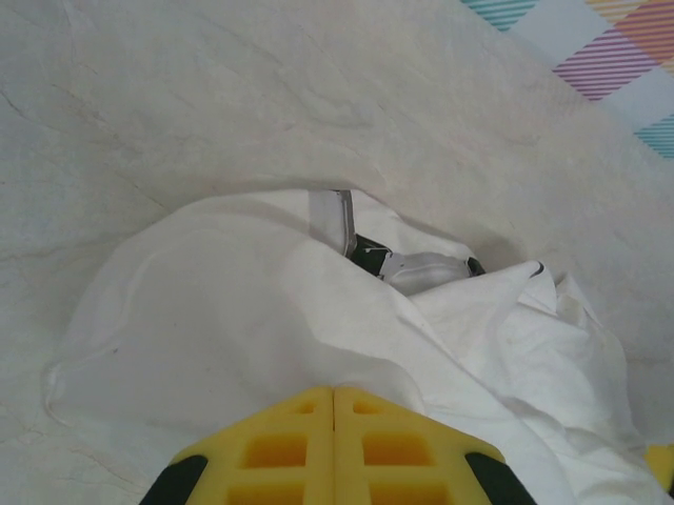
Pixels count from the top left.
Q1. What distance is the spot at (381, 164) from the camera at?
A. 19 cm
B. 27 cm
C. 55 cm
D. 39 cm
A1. D.

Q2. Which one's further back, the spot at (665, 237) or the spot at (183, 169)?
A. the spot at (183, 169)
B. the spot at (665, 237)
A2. B.

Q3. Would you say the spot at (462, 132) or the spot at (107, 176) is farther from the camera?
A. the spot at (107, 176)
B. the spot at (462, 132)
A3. B.

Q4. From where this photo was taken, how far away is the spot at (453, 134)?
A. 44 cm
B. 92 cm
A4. A.

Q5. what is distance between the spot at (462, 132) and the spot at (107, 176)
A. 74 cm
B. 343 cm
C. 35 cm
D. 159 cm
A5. C.

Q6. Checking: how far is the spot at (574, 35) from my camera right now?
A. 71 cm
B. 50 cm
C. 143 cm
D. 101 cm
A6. B.

